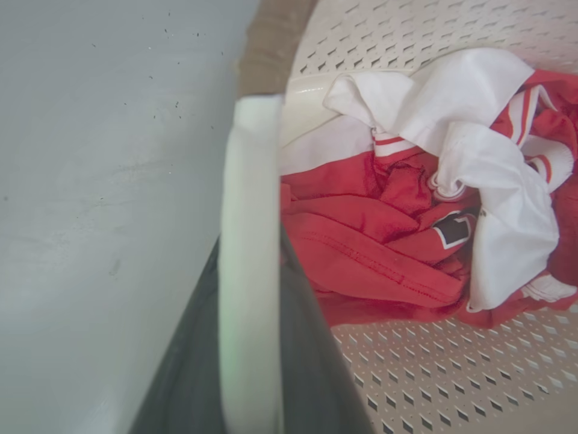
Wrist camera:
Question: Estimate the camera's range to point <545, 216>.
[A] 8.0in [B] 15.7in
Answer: A

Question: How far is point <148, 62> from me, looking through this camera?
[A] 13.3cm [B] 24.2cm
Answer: B

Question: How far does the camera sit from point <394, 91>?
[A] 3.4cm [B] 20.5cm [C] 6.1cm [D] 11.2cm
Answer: B

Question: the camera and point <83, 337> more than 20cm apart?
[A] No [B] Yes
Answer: B

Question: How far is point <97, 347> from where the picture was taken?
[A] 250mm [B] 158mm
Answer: A

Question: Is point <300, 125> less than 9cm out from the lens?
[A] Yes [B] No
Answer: B

